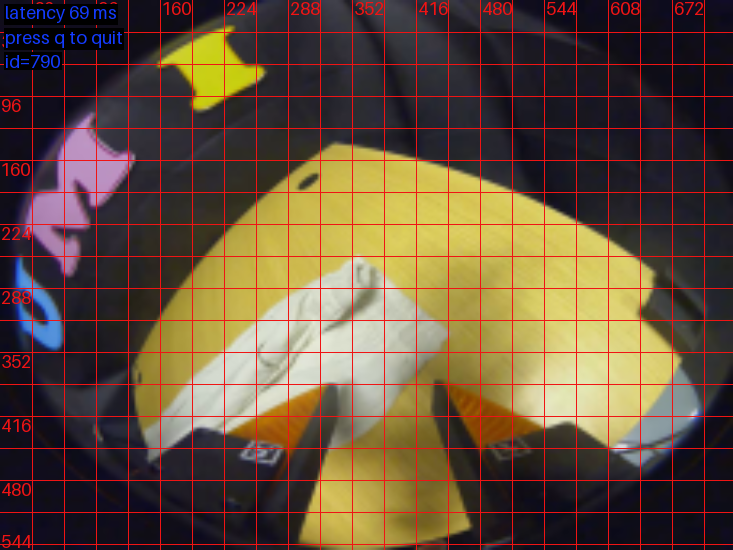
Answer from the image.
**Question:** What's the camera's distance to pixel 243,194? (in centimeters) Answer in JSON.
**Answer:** {"answer_cm": 49.4}

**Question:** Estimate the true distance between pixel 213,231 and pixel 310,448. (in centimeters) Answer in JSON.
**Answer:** {"answer_cm": 58.7}

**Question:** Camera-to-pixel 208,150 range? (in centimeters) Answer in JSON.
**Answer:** {"answer_cm": 38.0}

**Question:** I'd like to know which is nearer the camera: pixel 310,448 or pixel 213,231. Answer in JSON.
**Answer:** {"answer": "pixel 310,448"}

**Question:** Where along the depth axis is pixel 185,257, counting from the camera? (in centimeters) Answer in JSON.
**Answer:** {"answer_cm": 48.6}

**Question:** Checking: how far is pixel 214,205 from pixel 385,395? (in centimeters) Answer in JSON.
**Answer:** {"answer_cm": 56.0}

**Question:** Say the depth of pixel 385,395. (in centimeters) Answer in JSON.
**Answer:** {"answer_cm": 15.8}

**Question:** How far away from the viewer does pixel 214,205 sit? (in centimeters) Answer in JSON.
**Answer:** {"answer_cm": 47.0}

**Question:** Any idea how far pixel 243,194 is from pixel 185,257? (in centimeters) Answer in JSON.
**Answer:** {"answer_cm": 22.7}

